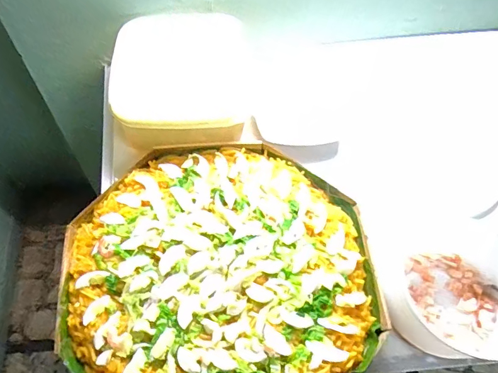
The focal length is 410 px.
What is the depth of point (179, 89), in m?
0.626
